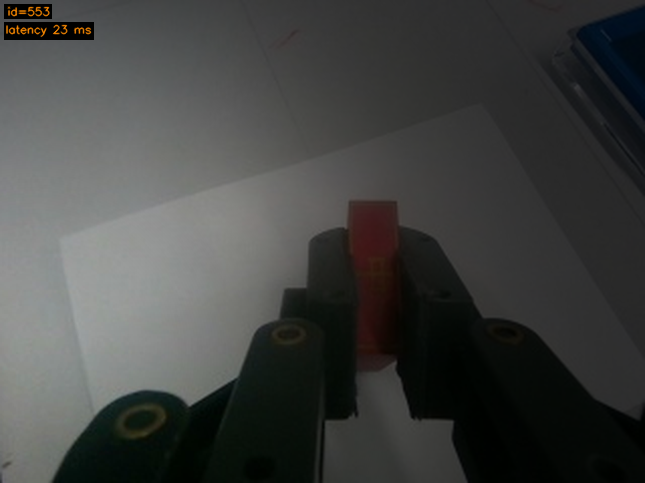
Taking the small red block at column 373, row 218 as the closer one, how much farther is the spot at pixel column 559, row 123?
5.1 cm
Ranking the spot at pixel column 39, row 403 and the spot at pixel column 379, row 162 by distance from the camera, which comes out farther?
the spot at pixel column 379, row 162
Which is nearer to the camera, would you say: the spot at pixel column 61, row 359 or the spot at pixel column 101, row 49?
the spot at pixel column 61, row 359
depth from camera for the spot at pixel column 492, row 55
16.3 cm
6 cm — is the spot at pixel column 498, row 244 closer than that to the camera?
no
